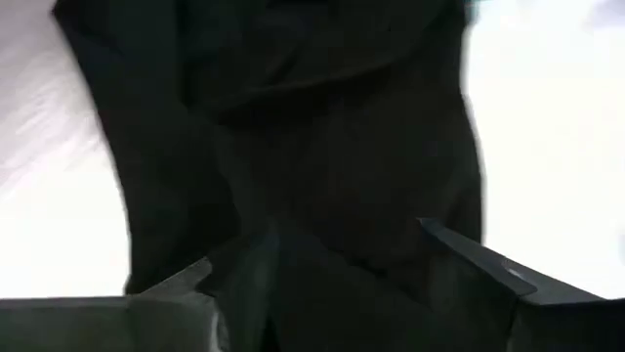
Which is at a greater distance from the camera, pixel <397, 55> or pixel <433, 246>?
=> pixel <397, 55>
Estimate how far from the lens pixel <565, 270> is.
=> 25.9 centimetres
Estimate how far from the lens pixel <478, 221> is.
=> 25.6 centimetres
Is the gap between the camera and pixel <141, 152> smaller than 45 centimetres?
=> yes
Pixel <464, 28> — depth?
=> 32.6 centimetres
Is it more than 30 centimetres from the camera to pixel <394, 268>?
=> no
